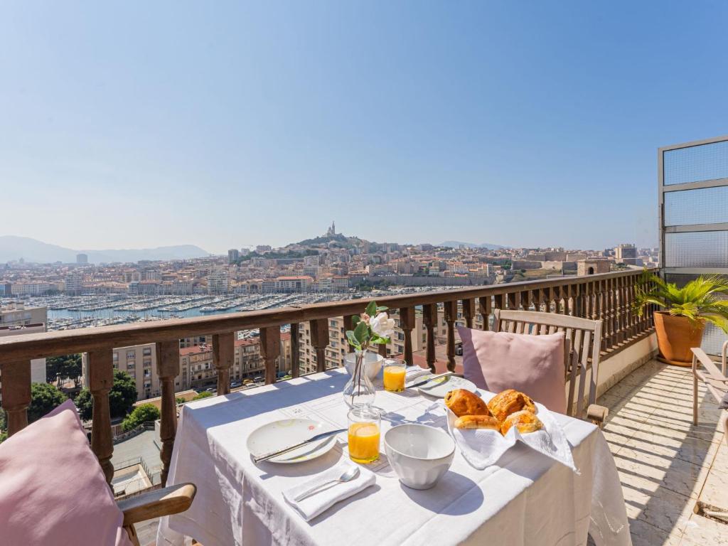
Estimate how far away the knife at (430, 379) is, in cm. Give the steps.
Opposite edges: (406, 386), (453, 374)
Real size parallel to the image plane ~ 21.3 cm
Apparent size = sqrt((453 - 406)**2 + (386 - 374)**2) = 49 px
Focal length ~ 340 px
Distance from the camera = focal length * real size / apparent size = 340 * 21.3 / 49 = 147.8 cm
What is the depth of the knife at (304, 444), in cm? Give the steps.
Opposite edges: (252, 460), (347, 429)
Real size parallel to the image plane ~ 26.8 cm
Apparent size = sqrt((347 - 252)**2 + (460 - 429)**2) = 100 px
Distance from the camera = focal length * real size / apparent size = 340 * 26.8 / 100 = 91.1 cm
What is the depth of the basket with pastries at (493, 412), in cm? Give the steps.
Opposite edges: (447, 410), (536, 411)
Real size parallel to the image plane ~ 27.4 cm
Apparent size = sqrt((536 - 447)**2 + (411 - 410)**2) = 89 px
Distance from the camera = focal length * real size / apparent size = 340 * 27.4 / 89 = 104.7 cm
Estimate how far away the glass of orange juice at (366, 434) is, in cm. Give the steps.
Opposite edges: (364, 405), (364, 464)
Real size parallel to the image plane ~ 15.2 cm
Apparent size = 464 - 405 = 59 px
Distance from the camera = focal length * real size / apparent size = 340 * 15.2 / 59 = 87.6 cm
